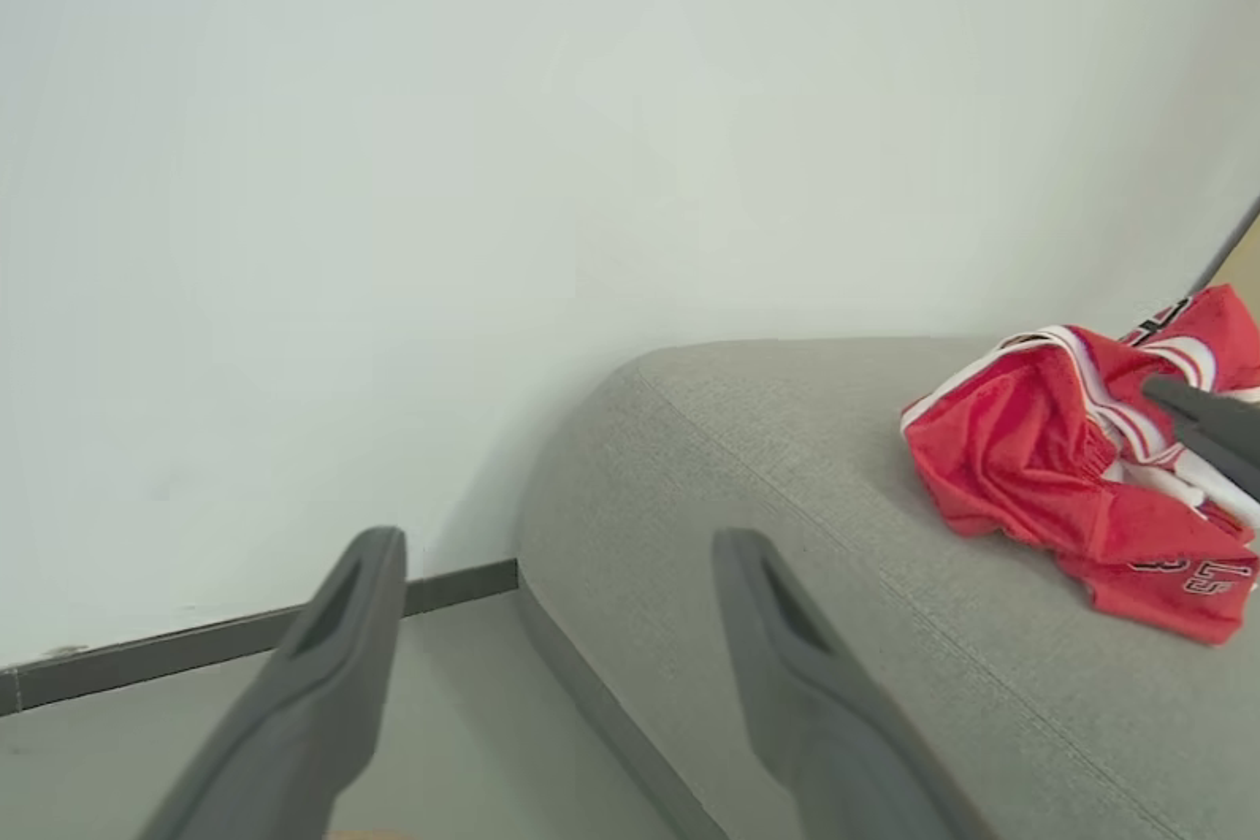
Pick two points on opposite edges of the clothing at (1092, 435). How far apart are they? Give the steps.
Actual size ≈ 17.2 cm
Edge pixels: (1067, 327), (1136, 619)
Size in pixels = sqrt((1136 - 1067)^2 + (619 - 327)^2) = 300 px
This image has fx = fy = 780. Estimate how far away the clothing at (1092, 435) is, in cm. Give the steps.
Distance from the camera = focal length * actual size / size in pixels = 780 * 17.2 / 300 = 44.7 cm
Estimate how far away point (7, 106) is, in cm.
33.3
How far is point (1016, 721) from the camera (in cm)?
40.0
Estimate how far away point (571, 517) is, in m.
0.619
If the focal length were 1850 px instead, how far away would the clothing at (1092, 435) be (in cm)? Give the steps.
Distance from the camera = focal length * actual size / size in pixels = 1850 * 17.2 / 300 = 106.1 cm
